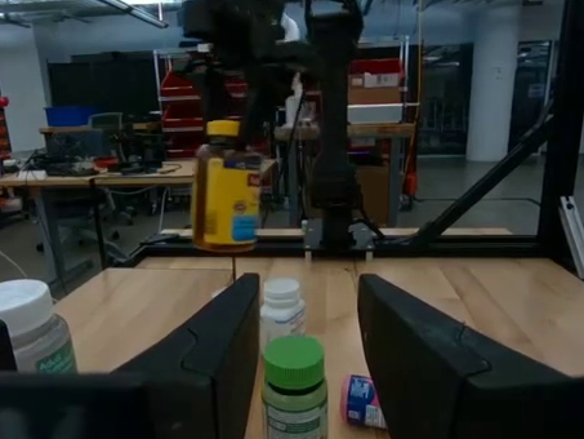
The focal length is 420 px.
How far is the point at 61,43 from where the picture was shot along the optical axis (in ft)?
15.986

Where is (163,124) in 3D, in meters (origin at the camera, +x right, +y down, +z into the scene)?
(-1.130, -0.829, 3.622)

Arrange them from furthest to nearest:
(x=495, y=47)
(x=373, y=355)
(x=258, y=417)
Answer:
(x=495, y=47), (x=258, y=417), (x=373, y=355)

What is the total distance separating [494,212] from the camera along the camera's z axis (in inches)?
143.86

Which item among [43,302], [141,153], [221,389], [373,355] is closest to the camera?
[221,389]

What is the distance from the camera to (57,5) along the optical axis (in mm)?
4727

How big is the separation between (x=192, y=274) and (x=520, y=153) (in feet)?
1.832

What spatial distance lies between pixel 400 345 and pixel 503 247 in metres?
0.740

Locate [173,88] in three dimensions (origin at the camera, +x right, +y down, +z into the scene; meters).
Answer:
(-1.075, -1.184, 3.748)

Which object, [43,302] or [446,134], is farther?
[446,134]

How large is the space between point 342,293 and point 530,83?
5.643m

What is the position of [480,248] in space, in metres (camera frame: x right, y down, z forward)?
(0.327, 0.050, 0.736)

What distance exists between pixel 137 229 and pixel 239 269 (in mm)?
3124

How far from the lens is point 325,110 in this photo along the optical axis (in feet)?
2.296

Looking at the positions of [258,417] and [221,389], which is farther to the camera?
[258,417]

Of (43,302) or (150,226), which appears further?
(150,226)

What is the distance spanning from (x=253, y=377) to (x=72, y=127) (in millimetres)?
4030

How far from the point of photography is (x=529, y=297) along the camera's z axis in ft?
1.906

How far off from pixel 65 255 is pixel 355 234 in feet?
10.493

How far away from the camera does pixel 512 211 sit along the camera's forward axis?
12.121 ft

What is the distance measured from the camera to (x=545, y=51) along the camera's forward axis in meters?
5.108

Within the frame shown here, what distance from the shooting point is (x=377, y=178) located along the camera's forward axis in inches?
106.92

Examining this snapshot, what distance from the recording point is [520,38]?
16.793 feet
